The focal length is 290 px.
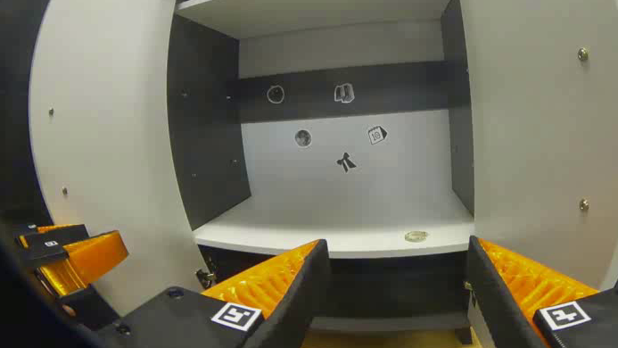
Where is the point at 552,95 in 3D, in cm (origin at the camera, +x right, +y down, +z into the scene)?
(14.3, -4.8, 11.7)

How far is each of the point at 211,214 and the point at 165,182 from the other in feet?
0.46

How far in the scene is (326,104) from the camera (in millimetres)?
609

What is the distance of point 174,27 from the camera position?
0.41 metres

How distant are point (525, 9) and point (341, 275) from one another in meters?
0.62

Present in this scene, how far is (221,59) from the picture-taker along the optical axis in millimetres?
580

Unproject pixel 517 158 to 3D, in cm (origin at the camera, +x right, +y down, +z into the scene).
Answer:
(16.6, -0.8, 18.4)

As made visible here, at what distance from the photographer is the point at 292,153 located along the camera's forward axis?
2.160 ft

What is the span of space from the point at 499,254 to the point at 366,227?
0.34 meters

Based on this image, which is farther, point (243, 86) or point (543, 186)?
point (243, 86)

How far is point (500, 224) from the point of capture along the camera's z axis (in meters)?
0.24

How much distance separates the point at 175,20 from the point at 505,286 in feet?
1.92

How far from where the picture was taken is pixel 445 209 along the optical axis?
0.45 m

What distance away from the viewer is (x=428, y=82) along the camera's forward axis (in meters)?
0.53

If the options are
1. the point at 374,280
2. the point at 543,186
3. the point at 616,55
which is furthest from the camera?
the point at 374,280

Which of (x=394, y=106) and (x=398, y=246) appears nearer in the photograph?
(x=398, y=246)

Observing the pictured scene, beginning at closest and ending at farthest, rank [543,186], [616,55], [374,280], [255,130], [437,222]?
[616,55] → [543,186] → [437,222] → [374,280] → [255,130]

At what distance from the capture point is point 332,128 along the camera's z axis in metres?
0.62

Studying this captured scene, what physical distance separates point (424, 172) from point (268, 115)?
38.7 centimetres

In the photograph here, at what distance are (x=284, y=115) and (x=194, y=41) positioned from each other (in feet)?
0.92

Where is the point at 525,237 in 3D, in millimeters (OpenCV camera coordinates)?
(167, 69, 177)

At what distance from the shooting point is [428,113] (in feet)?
1.80

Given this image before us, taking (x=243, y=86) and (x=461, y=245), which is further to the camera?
(x=243, y=86)
